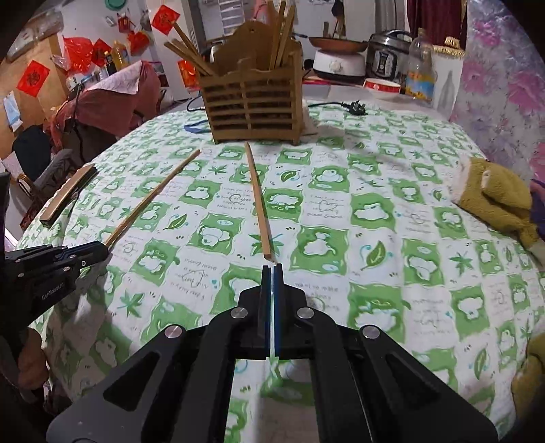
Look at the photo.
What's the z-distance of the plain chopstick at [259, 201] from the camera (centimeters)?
Roughly 20.8 cm.

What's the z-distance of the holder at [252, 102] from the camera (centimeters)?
Roughly 26.7 cm.

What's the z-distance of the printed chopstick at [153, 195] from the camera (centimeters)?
Roughly 24.0 cm.

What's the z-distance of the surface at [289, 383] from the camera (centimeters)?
Roughly 9.5 cm.

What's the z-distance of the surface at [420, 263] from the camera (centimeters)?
Roughly 13.8 cm.

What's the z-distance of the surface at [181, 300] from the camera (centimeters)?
Roughly 14.0 cm.

